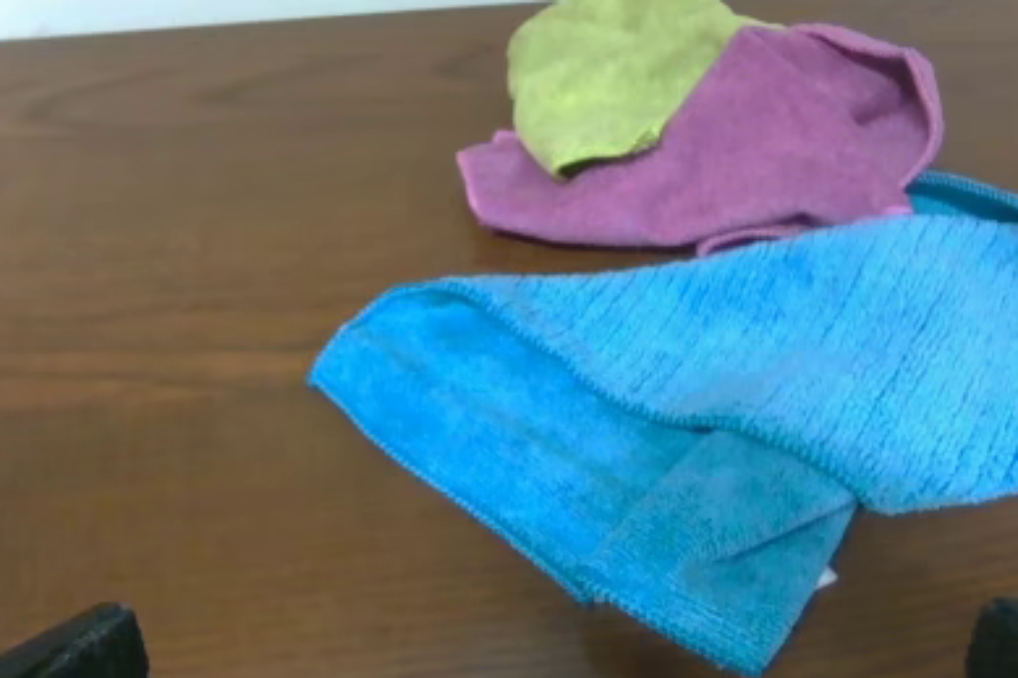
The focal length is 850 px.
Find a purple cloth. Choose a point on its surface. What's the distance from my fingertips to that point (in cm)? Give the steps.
Where the fingertips would meet: pixel (542, 668), depth ≈ 9.5 cm
Purple cloth: pixel (794, 150), depth ≈ 33.8 cm
Ahead = object depth − fingertip depth = 33.8 − 9.5 = 24.3 cm
Right of the fingertips ≈ 10.0 cm
Down from the fingertips ≈ -11.7 cm
Distance = √(ahead² + right² + down²) = √(24.3² + 10.0² + (-11.7)²) = 28.8 cm
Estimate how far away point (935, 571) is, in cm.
25.6
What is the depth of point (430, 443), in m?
0.295
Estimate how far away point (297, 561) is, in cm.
26.5
